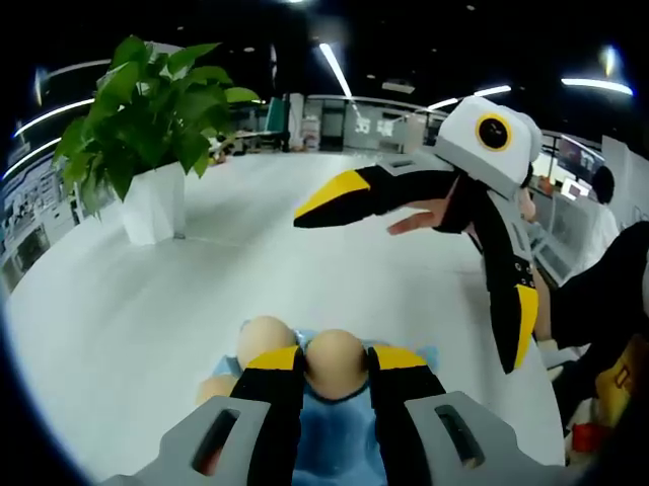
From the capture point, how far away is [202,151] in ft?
0.75

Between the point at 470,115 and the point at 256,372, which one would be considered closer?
the point at 256,372

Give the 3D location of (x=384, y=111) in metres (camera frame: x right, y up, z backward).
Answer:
(1.379, 3.525, -4.687)

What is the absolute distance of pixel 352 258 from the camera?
287 millimetres

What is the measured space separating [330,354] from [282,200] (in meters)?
0.42

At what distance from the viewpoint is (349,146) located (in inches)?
205.52

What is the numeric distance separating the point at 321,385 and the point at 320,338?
28 millimetres

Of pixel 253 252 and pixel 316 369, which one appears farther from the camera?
pixel 253 252

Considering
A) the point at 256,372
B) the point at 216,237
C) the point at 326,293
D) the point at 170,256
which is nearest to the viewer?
the point at 256,372

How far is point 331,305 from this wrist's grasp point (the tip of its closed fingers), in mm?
87

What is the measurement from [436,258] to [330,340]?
24.8 cm

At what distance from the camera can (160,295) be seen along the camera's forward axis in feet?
0.63

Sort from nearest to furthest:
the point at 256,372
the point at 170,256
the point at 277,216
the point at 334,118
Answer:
1. the point at 256,372
2. the point at 170,256
3. the point at 277,216
4. the point at 334,118

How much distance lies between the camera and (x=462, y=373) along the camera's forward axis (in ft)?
0.45

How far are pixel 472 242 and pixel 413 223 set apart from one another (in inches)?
9.88

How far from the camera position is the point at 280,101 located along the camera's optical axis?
1166mm

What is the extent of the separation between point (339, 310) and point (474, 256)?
261 millimetres

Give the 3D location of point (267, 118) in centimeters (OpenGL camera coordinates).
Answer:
(-41.2, 81.8, -115.3)

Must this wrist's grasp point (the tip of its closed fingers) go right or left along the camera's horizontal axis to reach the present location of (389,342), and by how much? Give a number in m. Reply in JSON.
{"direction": "right", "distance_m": 0.054}

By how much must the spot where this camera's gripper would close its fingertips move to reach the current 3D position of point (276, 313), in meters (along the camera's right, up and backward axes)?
(-0.051, -0.014, -0.072)

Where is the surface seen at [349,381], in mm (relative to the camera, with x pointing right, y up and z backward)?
(10, -73, -101)

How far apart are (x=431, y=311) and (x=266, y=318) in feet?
0.56

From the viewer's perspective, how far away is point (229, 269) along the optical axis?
248mm

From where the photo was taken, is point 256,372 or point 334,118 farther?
point 334,118

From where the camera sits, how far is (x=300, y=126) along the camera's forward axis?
16.600 ft

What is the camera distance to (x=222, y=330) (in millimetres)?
170

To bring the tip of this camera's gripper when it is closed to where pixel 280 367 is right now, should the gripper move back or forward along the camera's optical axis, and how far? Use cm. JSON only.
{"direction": "back", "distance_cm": 3.9}
